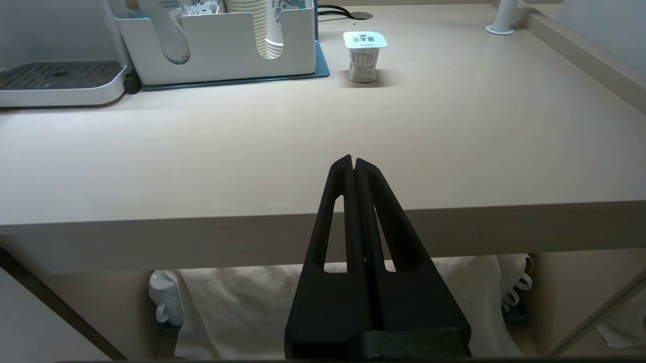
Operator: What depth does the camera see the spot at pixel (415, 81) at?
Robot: About 54.5 centimetres.
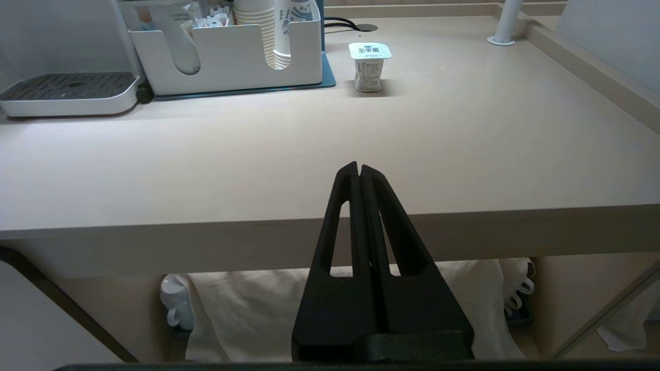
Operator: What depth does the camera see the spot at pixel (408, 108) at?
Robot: About 50.8 centimetres.
